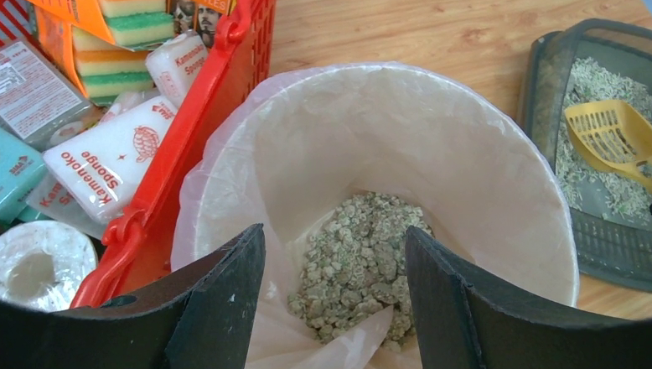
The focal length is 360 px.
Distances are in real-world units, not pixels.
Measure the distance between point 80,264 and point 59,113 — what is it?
0.502ft

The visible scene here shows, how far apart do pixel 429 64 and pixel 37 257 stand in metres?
0.536

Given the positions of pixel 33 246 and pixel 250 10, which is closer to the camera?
pixel 250 10

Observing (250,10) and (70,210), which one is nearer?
(250,10)

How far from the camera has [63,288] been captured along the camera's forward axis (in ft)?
1.016

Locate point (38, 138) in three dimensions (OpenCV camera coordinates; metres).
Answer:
(-0.276, -0.044, 0.354)

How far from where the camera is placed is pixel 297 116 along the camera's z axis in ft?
0.869

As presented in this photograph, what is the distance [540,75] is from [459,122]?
308 millimetres

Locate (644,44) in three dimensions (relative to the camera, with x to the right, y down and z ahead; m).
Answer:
(0.453, -0.199, 0.499)

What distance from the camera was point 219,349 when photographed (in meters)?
0.092

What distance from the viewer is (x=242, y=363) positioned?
114 millimetres

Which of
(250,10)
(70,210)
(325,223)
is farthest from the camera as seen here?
(325,223)

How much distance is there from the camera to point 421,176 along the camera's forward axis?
0.343 meters

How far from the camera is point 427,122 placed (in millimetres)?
278

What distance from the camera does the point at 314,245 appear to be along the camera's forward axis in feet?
1.452

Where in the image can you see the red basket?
[227,95]

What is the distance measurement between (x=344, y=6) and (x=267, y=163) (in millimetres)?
399

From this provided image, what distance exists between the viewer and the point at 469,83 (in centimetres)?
55.3
